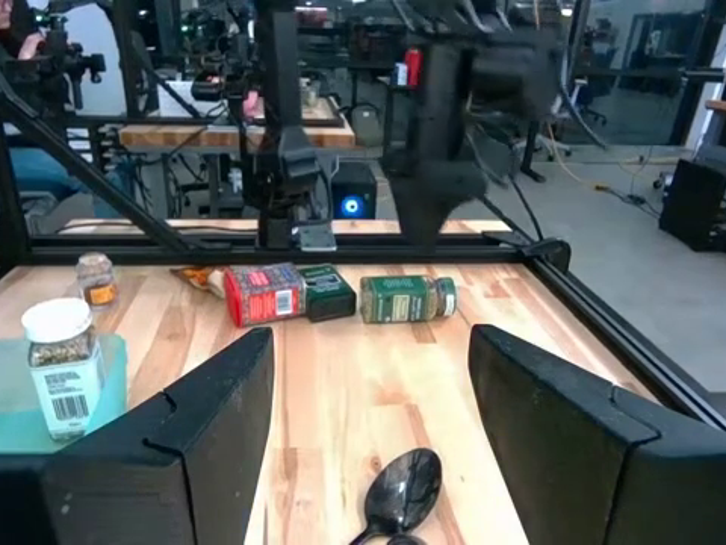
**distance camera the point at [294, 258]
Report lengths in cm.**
71.3 centimeters

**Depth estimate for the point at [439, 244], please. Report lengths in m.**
0.774 meters

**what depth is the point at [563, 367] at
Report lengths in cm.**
8.5 centimeters

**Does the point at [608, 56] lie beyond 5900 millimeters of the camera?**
no

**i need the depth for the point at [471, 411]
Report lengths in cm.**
45.5 centimeters

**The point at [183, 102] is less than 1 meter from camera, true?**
no

